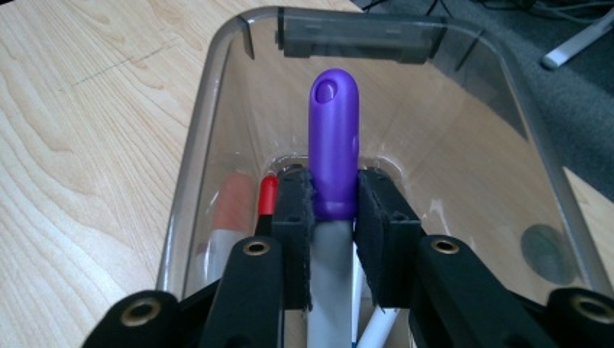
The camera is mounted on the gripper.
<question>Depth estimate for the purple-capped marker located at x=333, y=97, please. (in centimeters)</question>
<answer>11.1 cm</answer>
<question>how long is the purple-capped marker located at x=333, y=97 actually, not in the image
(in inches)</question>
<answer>2.2 in</answer>
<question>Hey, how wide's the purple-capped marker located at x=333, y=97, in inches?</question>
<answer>0.7 in</answer>
